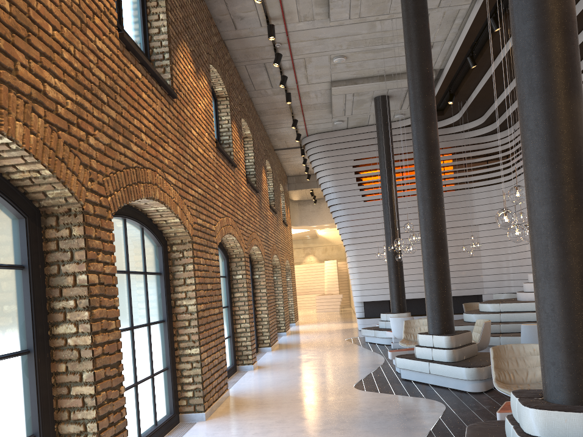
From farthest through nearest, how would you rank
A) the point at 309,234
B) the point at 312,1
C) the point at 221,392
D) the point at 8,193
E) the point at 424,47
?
the point at 309,234
the point at 312,1
the point at 424,47
the point at 221,392
the point at 8,193

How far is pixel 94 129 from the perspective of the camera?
13.6 feet

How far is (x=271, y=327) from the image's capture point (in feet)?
44.1

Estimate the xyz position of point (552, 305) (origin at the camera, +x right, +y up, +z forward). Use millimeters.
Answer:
(1610, -536, 3324)

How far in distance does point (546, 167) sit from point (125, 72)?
3.55 m

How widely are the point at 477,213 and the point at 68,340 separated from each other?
13.7 meters

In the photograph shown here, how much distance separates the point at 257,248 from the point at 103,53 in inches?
325

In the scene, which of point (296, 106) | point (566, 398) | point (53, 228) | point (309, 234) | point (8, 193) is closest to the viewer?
point (566, 398)

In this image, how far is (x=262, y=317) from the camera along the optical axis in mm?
12985

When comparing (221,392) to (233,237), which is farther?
(233,237)

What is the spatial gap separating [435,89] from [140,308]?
10.3 m

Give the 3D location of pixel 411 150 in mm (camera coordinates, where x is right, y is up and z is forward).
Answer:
(3523, 1987, 16222)

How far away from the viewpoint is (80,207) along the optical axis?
3763mm

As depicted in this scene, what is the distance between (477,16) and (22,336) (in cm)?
908

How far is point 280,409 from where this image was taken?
260 inches

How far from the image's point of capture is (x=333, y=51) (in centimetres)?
1112

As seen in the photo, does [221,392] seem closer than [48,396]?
No

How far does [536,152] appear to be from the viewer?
3.46 meters

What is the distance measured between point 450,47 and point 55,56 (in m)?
9.44

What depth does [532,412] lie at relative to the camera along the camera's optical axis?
3.20 m

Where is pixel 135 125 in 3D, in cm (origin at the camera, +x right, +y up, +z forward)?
(-143, 85, 502)

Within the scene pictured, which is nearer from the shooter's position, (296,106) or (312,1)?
(312,1)

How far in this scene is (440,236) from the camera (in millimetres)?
7718
